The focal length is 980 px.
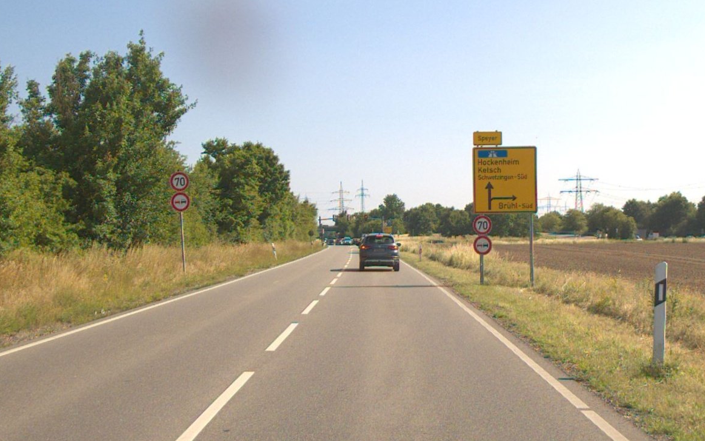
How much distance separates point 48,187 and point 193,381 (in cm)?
2086

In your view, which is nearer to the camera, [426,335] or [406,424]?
[406,424]

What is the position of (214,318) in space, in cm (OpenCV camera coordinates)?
(-250, 169, 1790)

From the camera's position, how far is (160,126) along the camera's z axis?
117ft

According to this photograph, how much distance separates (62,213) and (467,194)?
40.5ft

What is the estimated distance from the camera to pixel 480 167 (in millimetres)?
30721

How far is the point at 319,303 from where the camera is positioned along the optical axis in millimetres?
21749

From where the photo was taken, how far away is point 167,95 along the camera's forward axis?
37103 mm

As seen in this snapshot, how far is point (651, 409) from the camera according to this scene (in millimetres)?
8546

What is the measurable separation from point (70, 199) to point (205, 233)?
19709mm

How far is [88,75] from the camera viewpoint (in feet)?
122

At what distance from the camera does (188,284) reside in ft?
96.8

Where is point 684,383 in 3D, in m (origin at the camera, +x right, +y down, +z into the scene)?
(3.44, 1.60, 9.97)

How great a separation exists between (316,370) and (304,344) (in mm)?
2516

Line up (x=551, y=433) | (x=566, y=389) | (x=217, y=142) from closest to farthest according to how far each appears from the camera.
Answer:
(x=551, y=433) < (x=566, y=389) < (x=217, y=142)

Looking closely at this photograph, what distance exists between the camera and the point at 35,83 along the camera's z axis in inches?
1409

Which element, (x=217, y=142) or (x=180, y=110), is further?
(x=217, y=142)

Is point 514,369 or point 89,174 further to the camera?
point 89,174

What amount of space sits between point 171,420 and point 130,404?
2.86 feet

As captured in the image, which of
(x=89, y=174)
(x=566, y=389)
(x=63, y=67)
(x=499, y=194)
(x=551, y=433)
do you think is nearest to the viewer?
(x=551, y=433)

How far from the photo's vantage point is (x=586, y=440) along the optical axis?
731 cm

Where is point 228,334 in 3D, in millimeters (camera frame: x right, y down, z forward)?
(-1901, 1669, 15112)

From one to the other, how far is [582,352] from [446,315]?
5.97 meters
